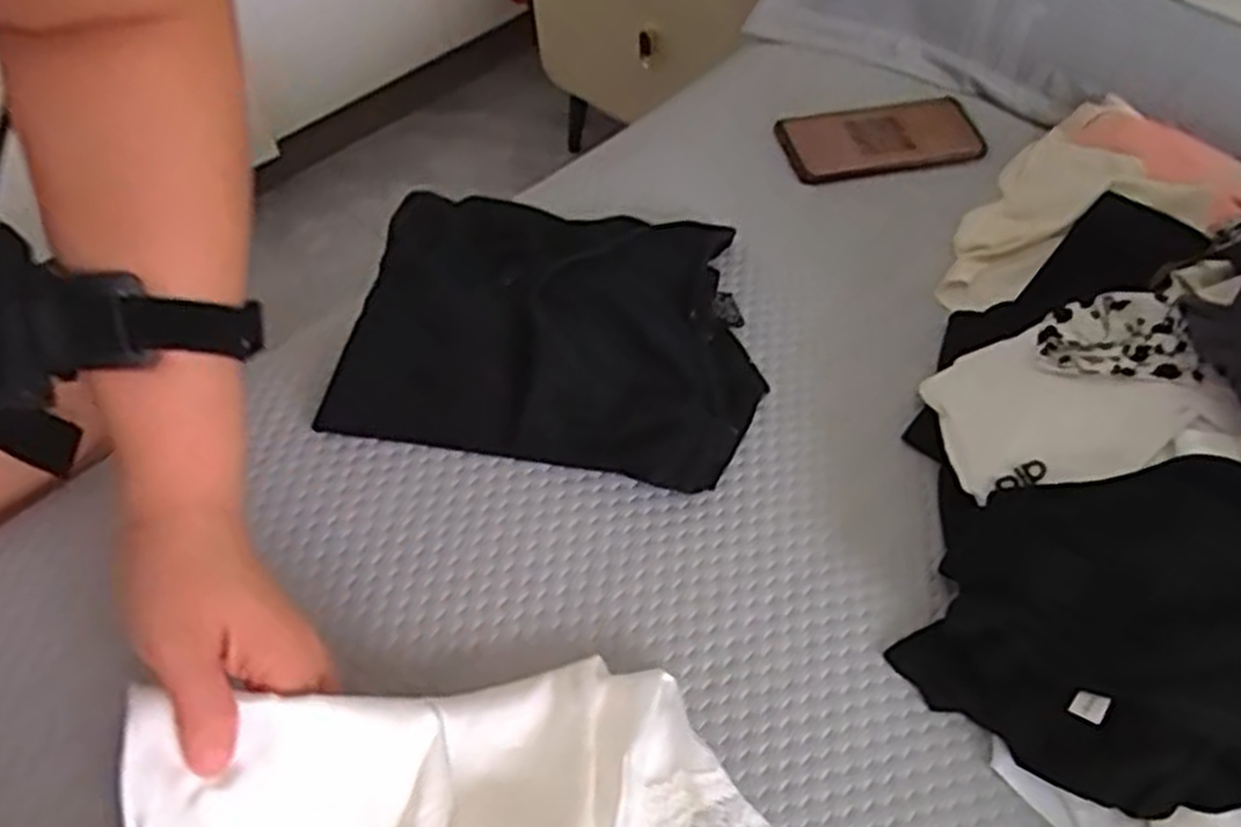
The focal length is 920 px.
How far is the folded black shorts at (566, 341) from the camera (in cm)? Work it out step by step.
Edges: (356, 320), (768, 389)
Real span across the line of sight ~ 27.9 cm
Span in pixels = sqrt((768 - 356)**2 + (389 - 320)**2) = 418 px
Depth = focal length * real span / span in pixels = 920 * 27.9 / 418 = 61.4 cm
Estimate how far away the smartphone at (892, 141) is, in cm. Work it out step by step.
Edges: (783, 154), (976, 128)
Real span across the line of sight ~ 16.2 cm
Span in pixels = sqrt((976 - 783)**2 + (154 - 128)**2) = 195 px
Depth = focal length * real span / span in pixels = 920 * 16.2 / 195 = 76.4 cm
